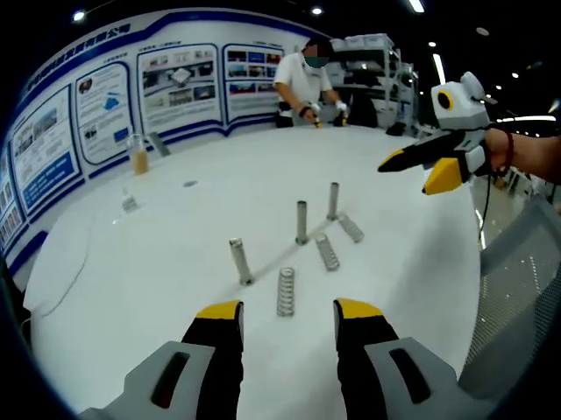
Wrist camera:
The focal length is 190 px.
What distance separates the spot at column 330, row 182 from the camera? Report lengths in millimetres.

The spot at column 330, row 182 has a depth from the camera of 395 mm.

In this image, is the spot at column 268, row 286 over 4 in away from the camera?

Yes.

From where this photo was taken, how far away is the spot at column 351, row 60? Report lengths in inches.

The distance from the camera to the spot at column 351, row 60 is 78.7 in.

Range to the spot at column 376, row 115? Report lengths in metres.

The range from the camera to the spot at column 376, row 115 is 1.953 m.

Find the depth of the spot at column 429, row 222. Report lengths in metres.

The spot at column 429, row 222 has a depth from the camera of 0.254 m.

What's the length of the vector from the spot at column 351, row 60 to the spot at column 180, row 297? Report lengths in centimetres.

The spot at column 180, row 297 lies at a distance from the spot at column 351, row 60 of about 327.2 cm.

